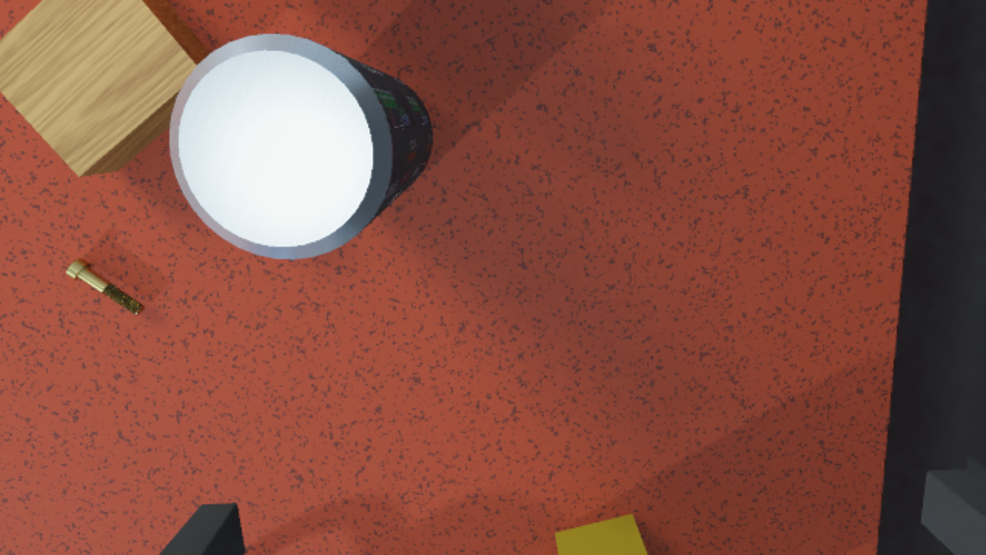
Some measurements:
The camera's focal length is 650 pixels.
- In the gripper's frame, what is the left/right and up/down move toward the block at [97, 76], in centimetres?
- Correction is 16.5cm left and 7.4cm up.
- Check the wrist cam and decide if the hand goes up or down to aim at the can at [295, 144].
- It has to go up to point at the can at [295, 144].
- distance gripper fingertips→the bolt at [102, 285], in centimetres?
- Looks like 26.8cm.
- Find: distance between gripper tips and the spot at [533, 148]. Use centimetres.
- 20.6cm from the fingertips.
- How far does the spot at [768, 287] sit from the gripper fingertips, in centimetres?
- The fingertips are 23.2cm from the spot at [768, 287].
